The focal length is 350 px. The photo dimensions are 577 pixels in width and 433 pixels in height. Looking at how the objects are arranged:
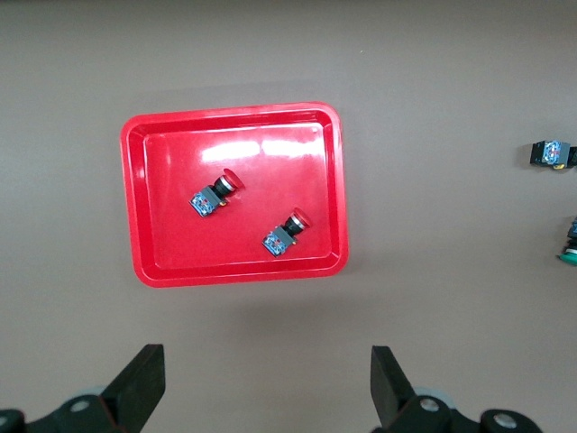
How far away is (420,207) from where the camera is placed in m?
0.555

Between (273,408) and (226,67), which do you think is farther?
(273,408)

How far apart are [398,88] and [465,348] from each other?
17.12 inches

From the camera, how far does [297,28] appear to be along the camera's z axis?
0.532m

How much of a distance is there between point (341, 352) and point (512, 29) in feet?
1.881

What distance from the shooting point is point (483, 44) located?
0.533 m

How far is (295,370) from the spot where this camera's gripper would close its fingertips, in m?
0.453

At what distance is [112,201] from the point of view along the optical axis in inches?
21.82

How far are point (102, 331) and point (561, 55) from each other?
0.850 metres

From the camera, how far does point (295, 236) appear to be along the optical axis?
557mm

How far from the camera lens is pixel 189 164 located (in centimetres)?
54.9

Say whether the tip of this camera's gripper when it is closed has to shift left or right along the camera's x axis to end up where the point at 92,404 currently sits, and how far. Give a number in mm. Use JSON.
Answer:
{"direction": "left", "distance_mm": 49}

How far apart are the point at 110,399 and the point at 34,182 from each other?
1.883ft

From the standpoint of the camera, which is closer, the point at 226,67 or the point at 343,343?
the point at 226,67

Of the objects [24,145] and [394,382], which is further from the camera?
[24,145]

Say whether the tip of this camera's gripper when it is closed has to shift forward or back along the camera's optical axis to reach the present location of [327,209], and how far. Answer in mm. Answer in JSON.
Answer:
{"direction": "forward", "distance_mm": 390}

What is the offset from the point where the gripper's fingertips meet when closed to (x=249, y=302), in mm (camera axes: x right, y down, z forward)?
(-58, 71, 404)

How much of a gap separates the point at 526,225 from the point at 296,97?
1.377 ft

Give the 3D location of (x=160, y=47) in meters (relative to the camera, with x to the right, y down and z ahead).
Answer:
(-0.202, -0.266, 0.534)

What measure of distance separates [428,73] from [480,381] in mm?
508

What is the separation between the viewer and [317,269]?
53.6cm

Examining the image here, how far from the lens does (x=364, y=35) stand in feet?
1.747

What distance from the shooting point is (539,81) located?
538 millimetres

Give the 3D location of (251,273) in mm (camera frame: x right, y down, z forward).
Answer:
(-62, 82, 537)

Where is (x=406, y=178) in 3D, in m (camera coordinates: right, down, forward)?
(0.181, -0.067, 0.551)

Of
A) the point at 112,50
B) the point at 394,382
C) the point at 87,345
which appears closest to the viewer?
the point at 394,382

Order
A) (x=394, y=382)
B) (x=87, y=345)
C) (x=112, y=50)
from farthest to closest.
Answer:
(x=87, y=345) → (x=112, y=50) → (x=394, y=382)
